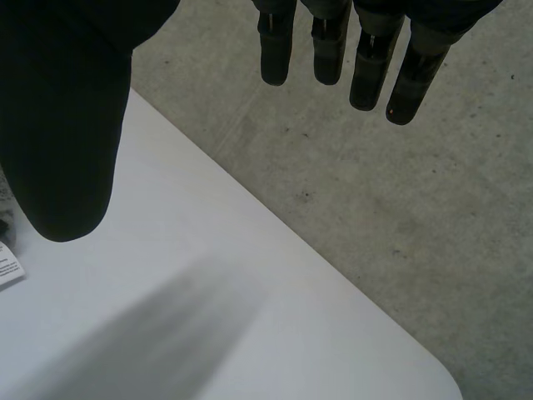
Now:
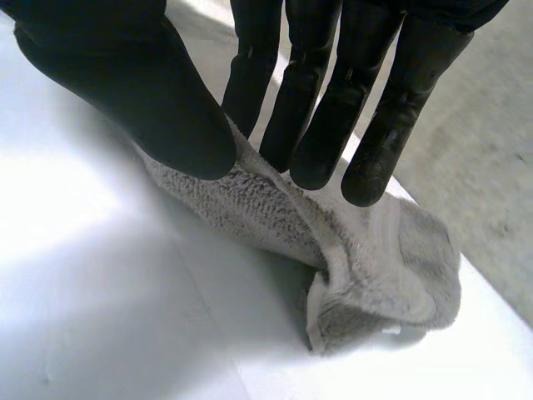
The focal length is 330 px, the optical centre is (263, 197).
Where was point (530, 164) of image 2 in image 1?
[313, 140]
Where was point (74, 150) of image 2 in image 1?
out of view
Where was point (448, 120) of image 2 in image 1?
[251, 109]
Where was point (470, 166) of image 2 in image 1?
[274, 147]
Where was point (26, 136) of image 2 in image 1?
out of view
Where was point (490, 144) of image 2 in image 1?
[284, 127]
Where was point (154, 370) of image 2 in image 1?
out of view
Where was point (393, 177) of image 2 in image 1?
[218, 165]
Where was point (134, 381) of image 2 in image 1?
out of view
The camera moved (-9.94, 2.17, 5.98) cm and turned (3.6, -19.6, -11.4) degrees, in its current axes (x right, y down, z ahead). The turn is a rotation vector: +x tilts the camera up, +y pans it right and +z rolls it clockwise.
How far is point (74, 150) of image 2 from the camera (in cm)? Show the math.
Match in image 1: out of view, so can't triangulate
Estimated depth ≈ 19.3 cm
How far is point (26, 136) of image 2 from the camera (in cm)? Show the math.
Match in image 1: out of view, so can't triangulate
Estimated depth ≈ 18.2 cm
